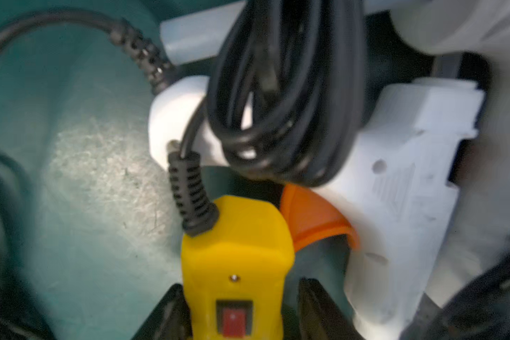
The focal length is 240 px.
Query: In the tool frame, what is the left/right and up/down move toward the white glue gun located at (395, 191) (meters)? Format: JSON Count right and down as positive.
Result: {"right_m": 0.047, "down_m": -0.046}
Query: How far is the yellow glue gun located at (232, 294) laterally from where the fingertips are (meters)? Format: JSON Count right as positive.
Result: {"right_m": -0.007}
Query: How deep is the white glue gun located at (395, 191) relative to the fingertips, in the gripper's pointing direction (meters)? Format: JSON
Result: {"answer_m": 0.005}
